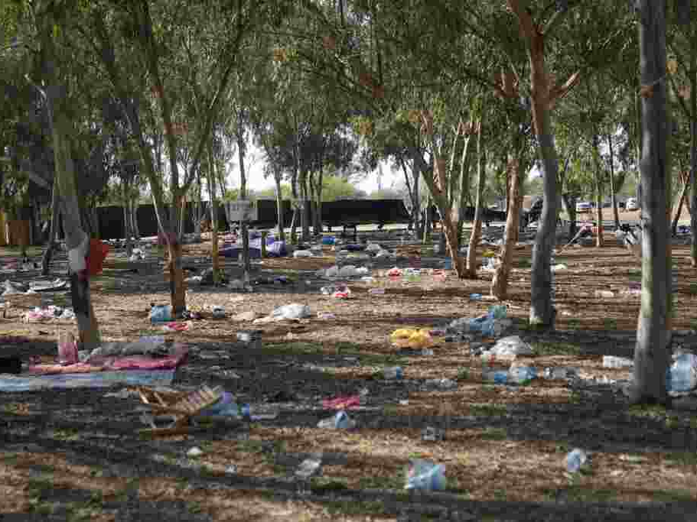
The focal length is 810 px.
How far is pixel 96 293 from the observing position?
607 inches

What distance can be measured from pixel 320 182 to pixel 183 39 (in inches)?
1004

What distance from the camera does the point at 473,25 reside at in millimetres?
10580

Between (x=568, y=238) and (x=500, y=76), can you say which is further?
(x=568, y=238)

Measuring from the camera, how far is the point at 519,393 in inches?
249

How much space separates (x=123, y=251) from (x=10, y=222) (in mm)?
8734

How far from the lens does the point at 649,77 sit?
5344 millimetres

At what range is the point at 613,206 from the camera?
104ft

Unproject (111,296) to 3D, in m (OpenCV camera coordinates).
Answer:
(-4.32, 0.65, 14.76)

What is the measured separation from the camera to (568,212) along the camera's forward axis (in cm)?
3366

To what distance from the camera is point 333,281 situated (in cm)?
1654

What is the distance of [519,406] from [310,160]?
30423mm

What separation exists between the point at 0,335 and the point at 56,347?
1416 millimetres

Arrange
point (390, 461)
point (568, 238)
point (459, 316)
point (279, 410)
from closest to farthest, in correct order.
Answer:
1. point (390, 461)
2. point (279, 410)
3. point (459, 316)
4. point (568, 238)

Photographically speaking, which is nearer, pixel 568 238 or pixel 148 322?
pixel 148 322

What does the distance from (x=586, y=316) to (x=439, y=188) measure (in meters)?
5.60

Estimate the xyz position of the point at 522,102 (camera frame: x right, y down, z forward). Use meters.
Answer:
(2.33, -2.11, 10.74)

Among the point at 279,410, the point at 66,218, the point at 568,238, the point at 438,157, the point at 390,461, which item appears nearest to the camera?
the point at 390,461

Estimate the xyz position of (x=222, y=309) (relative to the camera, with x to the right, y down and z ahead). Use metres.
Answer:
(-1.91, 0.73, 12.24)

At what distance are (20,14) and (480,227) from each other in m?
9.03

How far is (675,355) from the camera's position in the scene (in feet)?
24.8

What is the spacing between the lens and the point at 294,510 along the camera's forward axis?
3.95 meters

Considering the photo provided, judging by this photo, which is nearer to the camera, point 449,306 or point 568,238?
point 449,306
